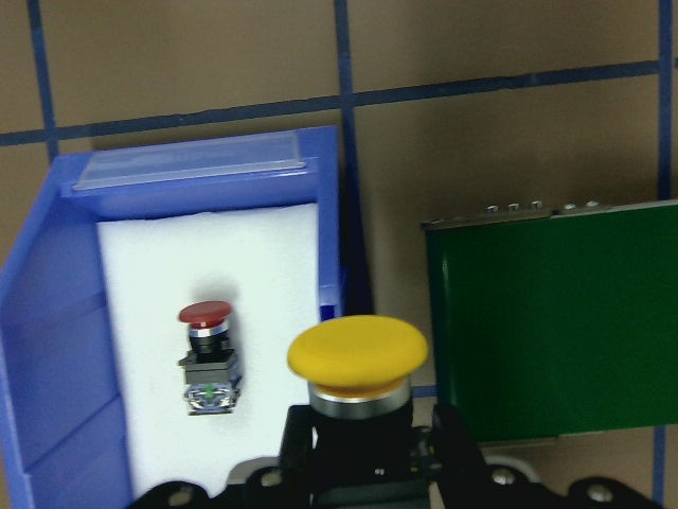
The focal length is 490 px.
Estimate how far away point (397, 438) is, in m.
0.137
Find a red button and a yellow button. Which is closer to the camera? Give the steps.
Red button: pixel (203, 315), depth ≈ 34.2 cm
Yellow button: pixel (346, 354), depth ≈ 14.0 cm
Compare the depths: 14.0 < 34.2
Closer to the camera: yellow button
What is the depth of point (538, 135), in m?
0.379
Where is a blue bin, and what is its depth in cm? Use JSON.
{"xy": [61, 414], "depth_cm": 32.1}
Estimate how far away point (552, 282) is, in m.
0.326
